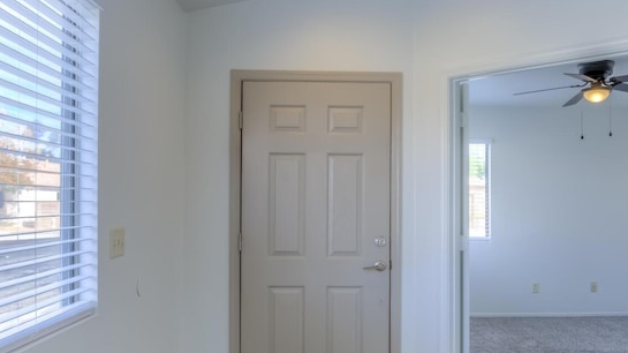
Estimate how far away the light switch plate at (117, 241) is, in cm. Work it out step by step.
Edge pixels: (117, 227), (117, 259)
True size ~ 12.7 cm
Apparent size = 259 - 227 = 32 px
Focal length ~ 550 px
Depth = focal length * true size / apparent size = 550 * 12.7 / 32 = 218.3 cm
